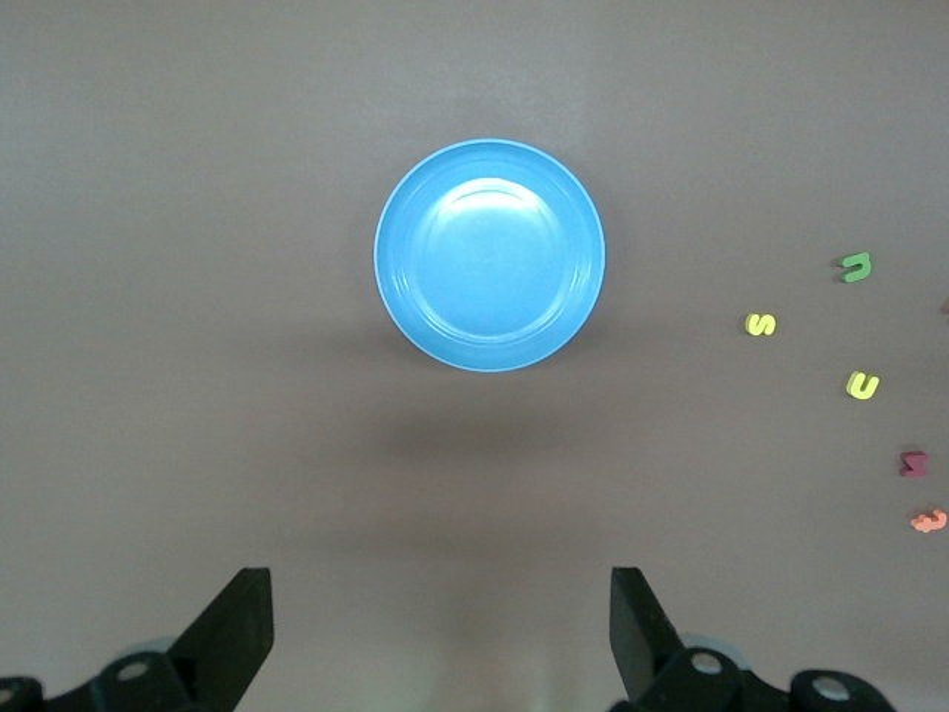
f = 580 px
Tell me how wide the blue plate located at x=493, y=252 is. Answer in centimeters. Around 19.6 cm across.
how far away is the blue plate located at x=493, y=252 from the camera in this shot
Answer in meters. Approximately 0.510 m.
